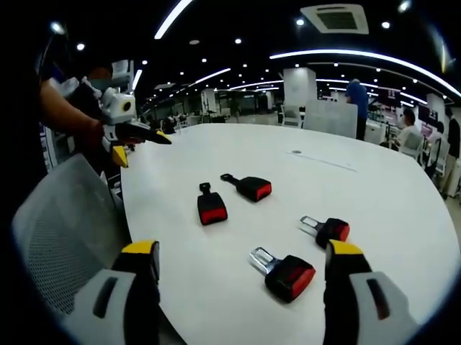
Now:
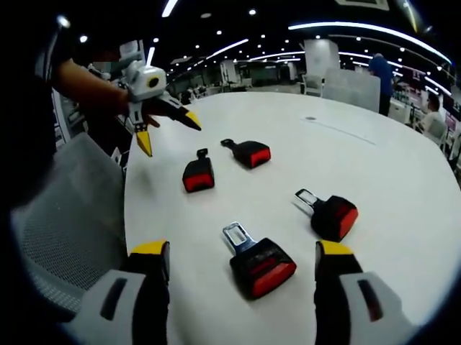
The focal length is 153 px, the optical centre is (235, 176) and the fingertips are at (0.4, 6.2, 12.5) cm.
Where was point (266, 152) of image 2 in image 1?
[268, 186]
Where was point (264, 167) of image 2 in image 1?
[267, 199]
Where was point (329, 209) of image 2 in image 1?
[329, 228]
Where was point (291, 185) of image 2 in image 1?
[293, 213]
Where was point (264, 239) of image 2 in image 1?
[288, 256]
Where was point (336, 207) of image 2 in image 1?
[333, 226]
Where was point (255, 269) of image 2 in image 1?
[289, 277]
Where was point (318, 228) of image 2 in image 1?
[322, 244]
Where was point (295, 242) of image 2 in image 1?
[308, 257]
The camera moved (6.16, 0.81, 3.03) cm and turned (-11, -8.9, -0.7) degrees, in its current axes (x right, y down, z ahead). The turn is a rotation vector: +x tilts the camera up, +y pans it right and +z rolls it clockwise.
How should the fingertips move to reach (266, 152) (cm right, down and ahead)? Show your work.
Match in image 1: (268, 186)
Lens distortion: small
With the camera's turn undone = (268, 186) rotated by (11, 8.9, 0.7) degrees = (294, 157)
Shift in x = 294 − 266 = 28 px
Pixels from centre = 294 − 235 = 59 px
Depth = (focal length × move right − pixels from centre × move ahead) ÷ shift = (153 × 6.16 − 59 × 3.03) ÷ 28 = (942.48 − 178.77) ÷ 28 = 763.71 ÷ 28 = 27.3 cm
Right of the camera ≈ 5.7 cm
Down from the camera ≈ -4.4 cm
From the fingertips = (right, down, depth) − fingertips = (5.7, -4.4, 27.3) − (0.4, 6.2, 12.5) = (5.3, -10.6, 14.8) cm
Would closing now pinch that exact spot? no
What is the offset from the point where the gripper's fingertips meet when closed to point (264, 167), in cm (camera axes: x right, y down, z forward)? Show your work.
Match in image 1: (267, 199)
Lens distortion: small
With the camera's turn undone = (267, 199) rotated by (11, 8.9, 0.7) degrees = (292, 170)
Shift in x = 292 − 264 = 28 px
Pixels from centre = 292 − 235 = 57 px
Depth = (focal length × move right − pixels from centre × move ahead) ÷ shift = (153 × 6.16 − 57 × 3.03) ÷ 28 = (942.48 − 172.71) ÷ 28 = 769.77 ÷ 28 = 27.5 cm
Right of the camera = (x − centre x) × depth ÷ focal length = (264 − 235) × 27.5 ÷ 153 = 5.2 cm
Down from the camera = (y − centre y) × depth ÷ focal length = (167 − 176) × 27.5 ÷ 153 = -1.6 cm
From the fingertips = (right, down, depth) − fingertips = (5.2, -1.6, 27.5) − (0.4, 6.2, 12.5) = (4.8, -7.8, 15.0) cm
Would closing now pinch that exact spot? no
